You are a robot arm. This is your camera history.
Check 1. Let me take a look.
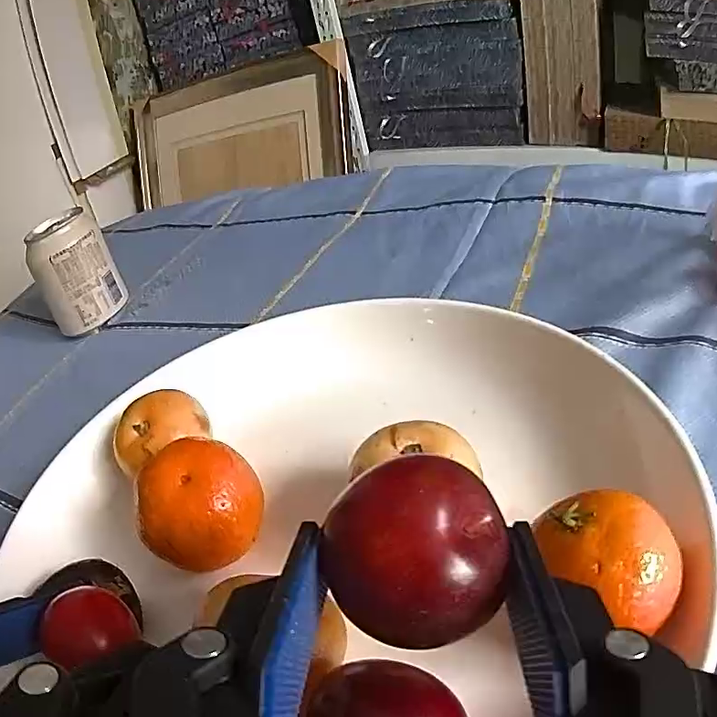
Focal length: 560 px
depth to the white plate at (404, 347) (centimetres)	25.4
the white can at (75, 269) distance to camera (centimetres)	35.3
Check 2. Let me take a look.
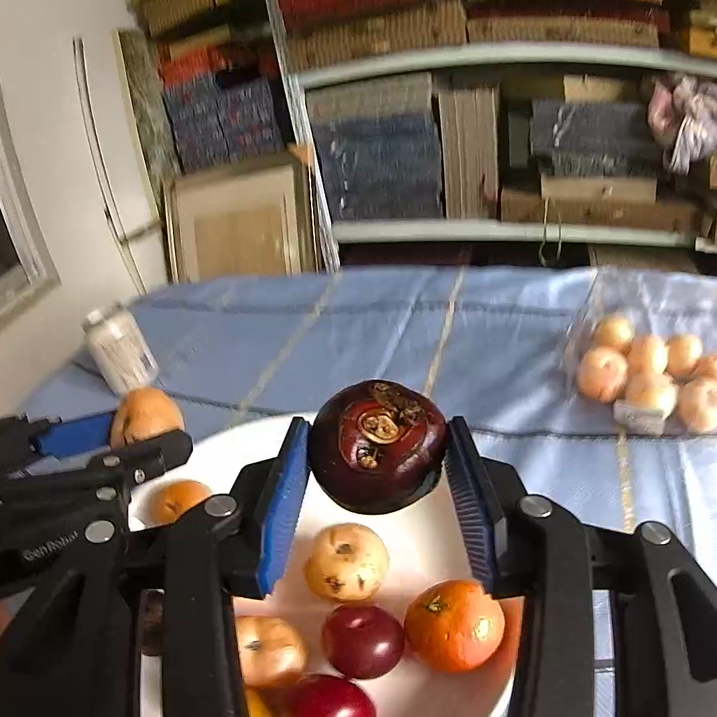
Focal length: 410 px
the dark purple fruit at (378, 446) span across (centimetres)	3.7
